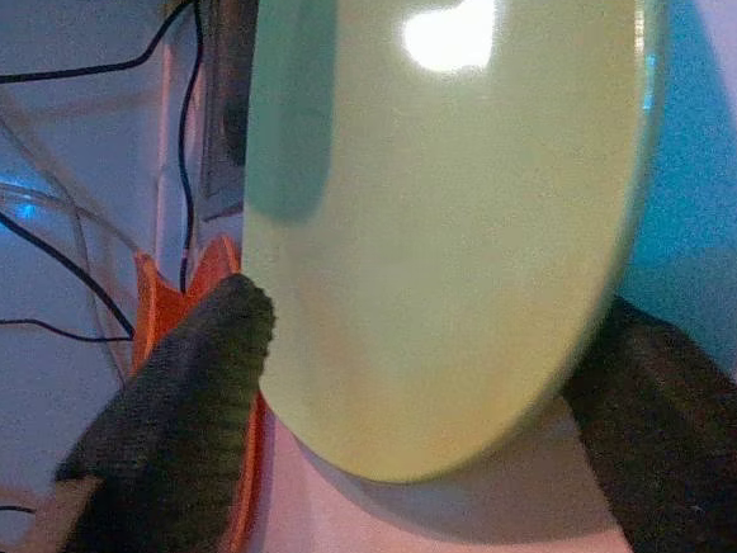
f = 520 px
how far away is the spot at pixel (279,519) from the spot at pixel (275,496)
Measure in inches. 0.4
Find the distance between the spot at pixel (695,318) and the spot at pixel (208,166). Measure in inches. 16.8
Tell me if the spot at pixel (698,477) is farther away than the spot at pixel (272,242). Nope
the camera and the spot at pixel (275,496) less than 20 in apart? Yep
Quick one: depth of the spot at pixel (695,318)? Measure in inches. 3.4
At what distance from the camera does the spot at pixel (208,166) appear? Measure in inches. 17.7
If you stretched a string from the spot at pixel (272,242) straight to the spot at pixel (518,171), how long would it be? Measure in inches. 6.7
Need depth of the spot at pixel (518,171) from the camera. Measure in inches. 4.2
